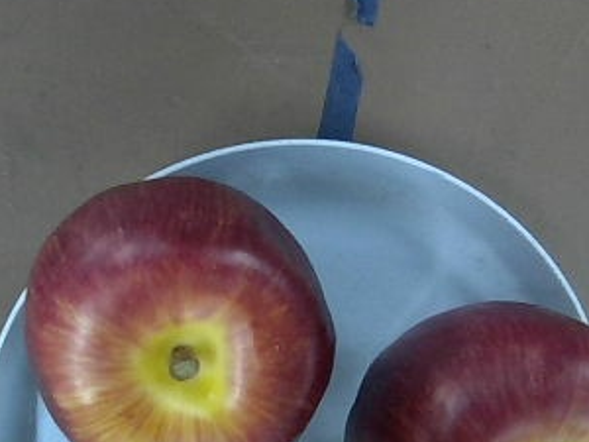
Q1. Verify: the spot at pixel 10,162 has smaller depth from the camera than the spot at pixel 244,303. Answer yes or no.
A1. no

Q2. how far away is the spot at pixel 258,120 from the camera in this shot
Roughly is fine. Tell me briefly.
A2. 272 mm.

Q3. Checking: how far is the spot at pixel 24,164 from my camera right now? Roughly is fine. Tell me briefly.
A3. 264 mm.

